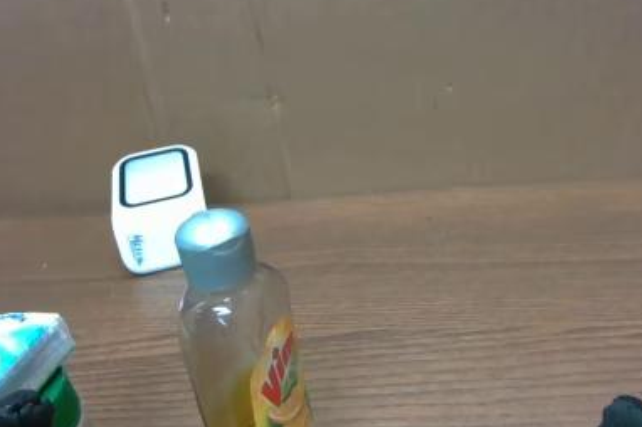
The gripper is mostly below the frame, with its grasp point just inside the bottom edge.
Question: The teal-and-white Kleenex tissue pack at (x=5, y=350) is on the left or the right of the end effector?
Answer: left

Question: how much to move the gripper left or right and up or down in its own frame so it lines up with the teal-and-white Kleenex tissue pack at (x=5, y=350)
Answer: 0.157 metres to the left / 0.088 metres down

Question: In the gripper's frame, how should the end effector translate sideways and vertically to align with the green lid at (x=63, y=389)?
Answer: 0.139 metres to the left / 0.117 metres down

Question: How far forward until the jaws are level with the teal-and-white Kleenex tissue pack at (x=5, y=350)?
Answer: 0.132 metres

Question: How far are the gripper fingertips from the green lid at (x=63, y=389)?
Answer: 0.228 metres

